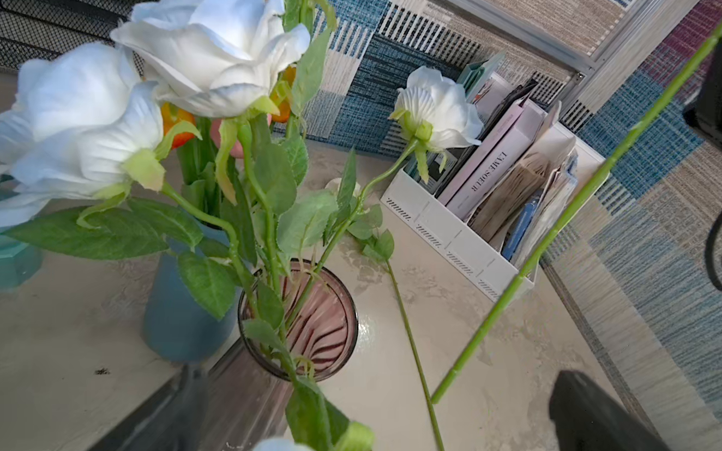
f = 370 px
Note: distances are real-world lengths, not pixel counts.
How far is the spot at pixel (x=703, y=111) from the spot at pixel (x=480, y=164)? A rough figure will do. 485 millimeters
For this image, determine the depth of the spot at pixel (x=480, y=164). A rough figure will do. 678 millimeters
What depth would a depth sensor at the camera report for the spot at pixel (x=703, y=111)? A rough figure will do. 197 millimeters
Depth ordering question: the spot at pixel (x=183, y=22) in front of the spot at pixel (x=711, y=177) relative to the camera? Yes
